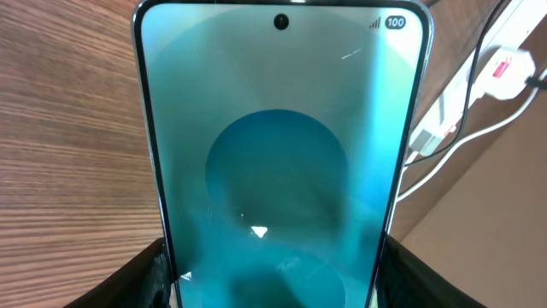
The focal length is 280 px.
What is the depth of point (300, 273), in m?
0.091
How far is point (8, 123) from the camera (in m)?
0.129
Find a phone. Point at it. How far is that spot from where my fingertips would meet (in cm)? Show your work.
Where the fingertips would meet: at (271, 252), depth ~ 9.5 cm
Phone: at (279, 79), depth ~ 6.9 cm
Forward = object depth - fingertip depth = 6.9 - 9.5 = -2.6 cm
Right of the fingertips ~ 0.2 cm
Down from the fingertips ~ -5.2 cm
Distance = sqrt(forward**2 + right**2 + down**2) = sqrt((-2.6)**2 + 0.2**2 + (-5.2)**2) = 5.8 cm
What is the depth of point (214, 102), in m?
0.071
